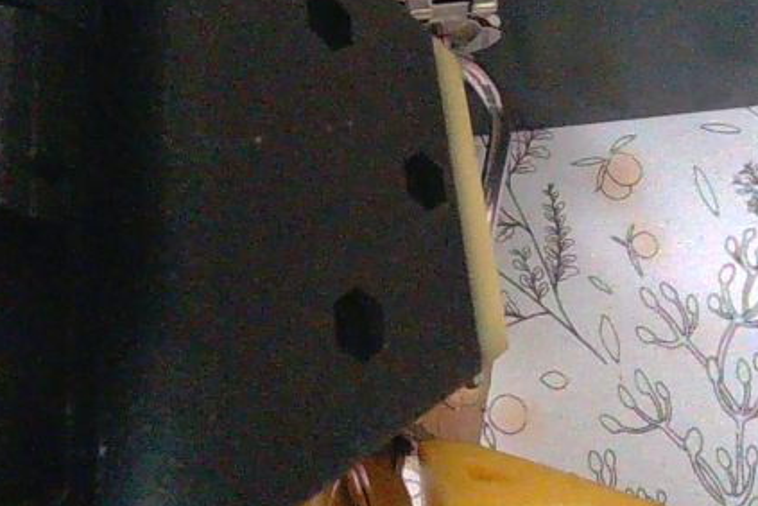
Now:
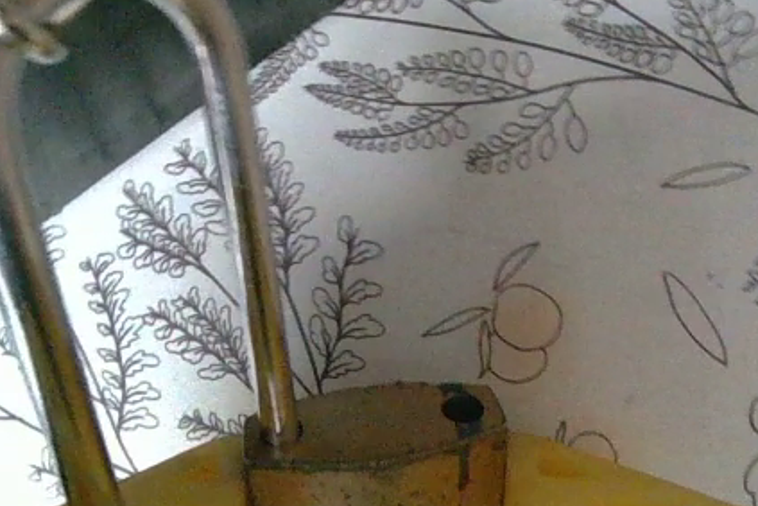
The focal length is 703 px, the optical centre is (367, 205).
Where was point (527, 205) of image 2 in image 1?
[634, 117]
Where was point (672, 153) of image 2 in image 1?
[706, 114]
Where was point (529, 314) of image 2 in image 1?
[626, 168]
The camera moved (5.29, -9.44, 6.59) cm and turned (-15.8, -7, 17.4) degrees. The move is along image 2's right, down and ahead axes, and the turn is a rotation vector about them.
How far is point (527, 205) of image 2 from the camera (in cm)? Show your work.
Same point in image 1: (634, 117)
Lens distortion: small
Corrected for the turn = (634, 117) rotated by (15.8, 7, -17.4) degrees = (691, -207)
Parallax in y = -207 - 205 = -412 px
Pixels from centre = -207 - 205 = -412 px
Depth = (focal length * move down - pixels from centre * move ahead) / parallax = (703 * (-9.44) - (-412) * 6.59) / (-412) = (-6636.32 - (-2715.08)) / (-412) = -3921.24 / (-412) = 9.5 cm
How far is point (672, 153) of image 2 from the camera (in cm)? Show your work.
Same point in image 1: (706, 114)
Lens distortion: small
Corrected for the turn = (706, 114) rotated by (15.8, 7, -17.4) degrees = (777, -242)
Parallax in y = -242 - 153 = -395 px
Pixels from centre = -242 - 205 = -447 px
Depth = (focal length * move down - pixels from centre * move ahead) / parallax = (703 * (-9.44) - (-447) * 6.59) / (-395) = (-6636.32 - (-2945.73)) / (-395) = -3690.59 / (-395) = 9.3 cm
